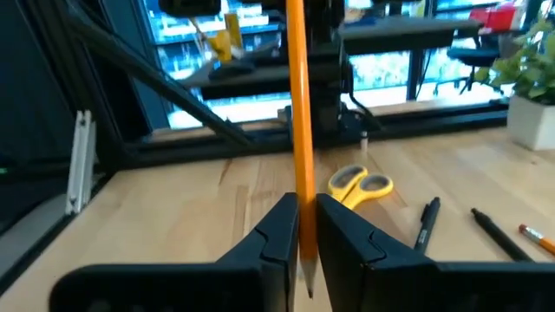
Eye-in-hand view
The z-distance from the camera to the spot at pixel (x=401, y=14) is 1081 mm.
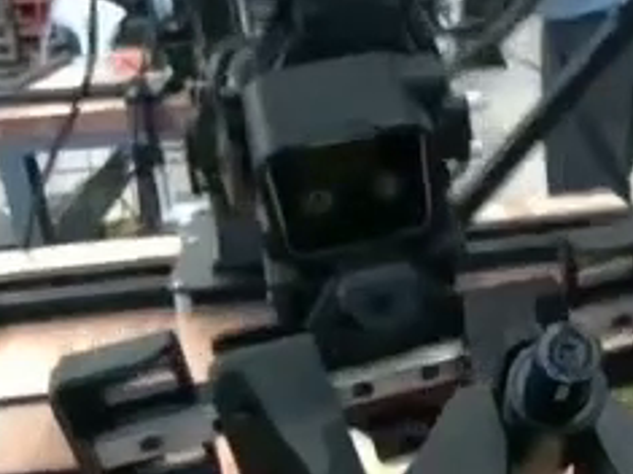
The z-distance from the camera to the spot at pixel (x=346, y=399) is 249 mm.
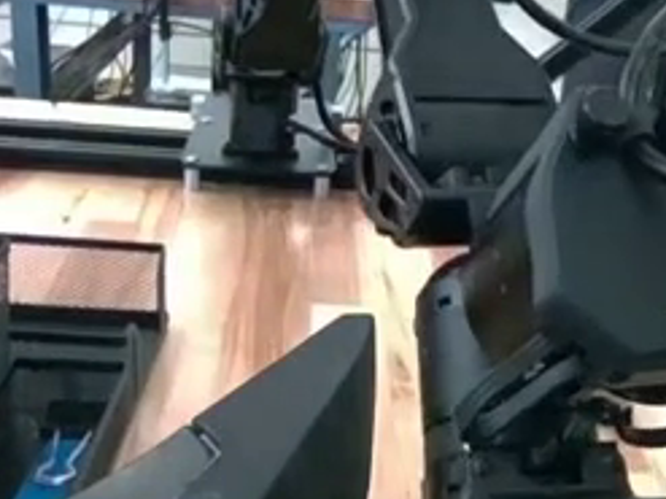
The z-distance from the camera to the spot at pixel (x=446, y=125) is 316 mm.
